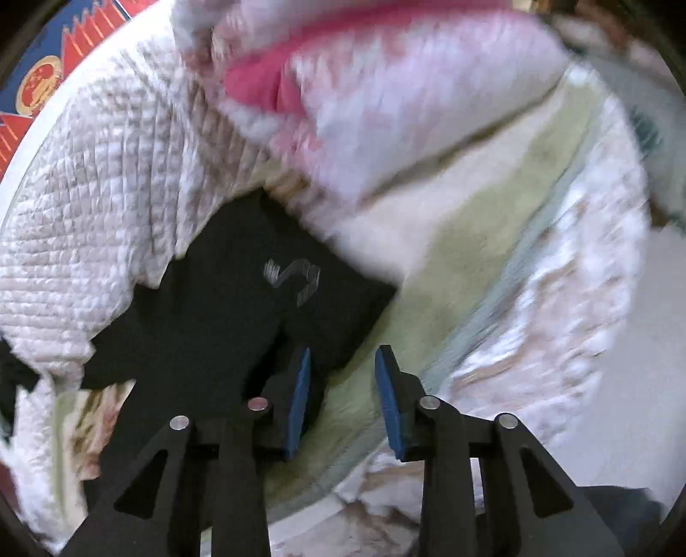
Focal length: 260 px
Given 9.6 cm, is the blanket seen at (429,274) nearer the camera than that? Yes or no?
No

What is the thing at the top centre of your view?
It is a bunched-up piece of soft fabric bedding with a pink and white floral pattern.

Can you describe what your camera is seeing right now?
My open two-fingered gripper with blue pads is over a dark piece of cloth lying on layered, patterned bedding, with a white quilted fabric to the left and pink and white floral fabric at the top.

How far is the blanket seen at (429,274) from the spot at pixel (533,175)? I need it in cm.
The distance is about 13.4 cm.

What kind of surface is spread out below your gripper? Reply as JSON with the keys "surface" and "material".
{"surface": "layered bedding or blankets", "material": "fabric"}

